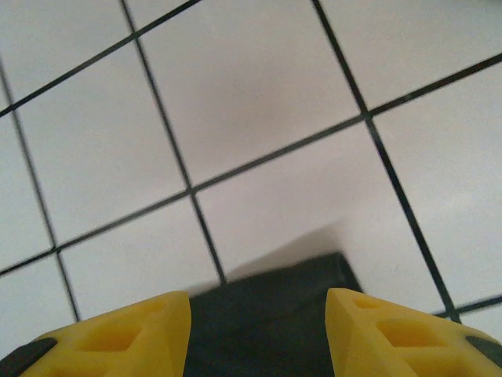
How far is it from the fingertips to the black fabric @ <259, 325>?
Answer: The black fabric @ <259, 325> lies roughly 0.076 m from the fingertips.
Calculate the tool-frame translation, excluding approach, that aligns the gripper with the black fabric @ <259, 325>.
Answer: To line the gripper up with the black fabric @ <259, 325> in its own frame, it should move 0.002 m to the right and 0.061 m down.
